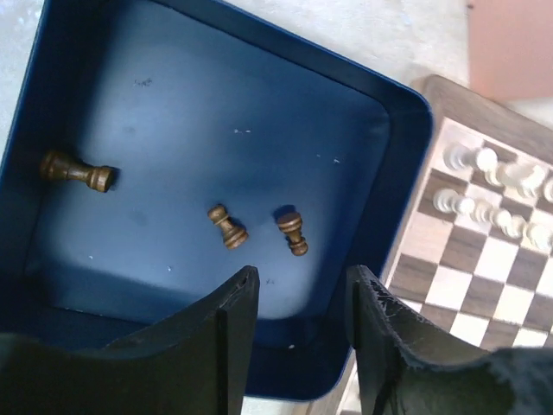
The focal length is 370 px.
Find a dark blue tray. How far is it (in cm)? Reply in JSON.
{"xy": [182, 94], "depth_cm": 21.3}
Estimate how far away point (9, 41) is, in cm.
18.9
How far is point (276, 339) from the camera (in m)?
0.257
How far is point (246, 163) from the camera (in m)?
0.230
